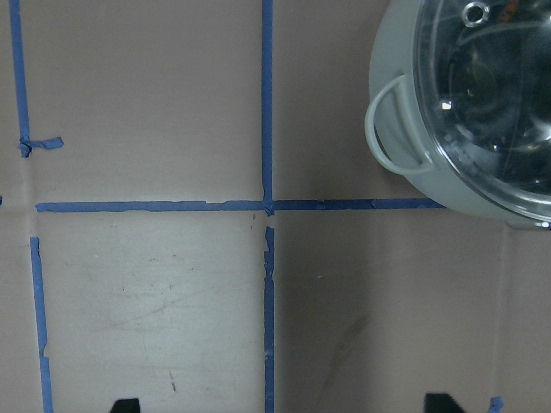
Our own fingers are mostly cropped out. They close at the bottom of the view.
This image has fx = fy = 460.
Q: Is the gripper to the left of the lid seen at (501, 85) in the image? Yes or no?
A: yes
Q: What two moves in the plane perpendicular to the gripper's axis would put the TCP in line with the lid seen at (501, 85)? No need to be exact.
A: 21 centimetres right and 17 centimetres up
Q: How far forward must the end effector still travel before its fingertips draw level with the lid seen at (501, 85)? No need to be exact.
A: approximately 26 centimetres
